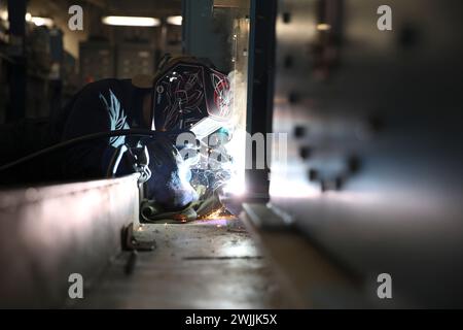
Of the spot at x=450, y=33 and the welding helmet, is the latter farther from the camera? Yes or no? yes
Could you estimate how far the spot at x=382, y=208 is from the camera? about 1.27 m
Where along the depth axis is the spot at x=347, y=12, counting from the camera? about 1.38 m
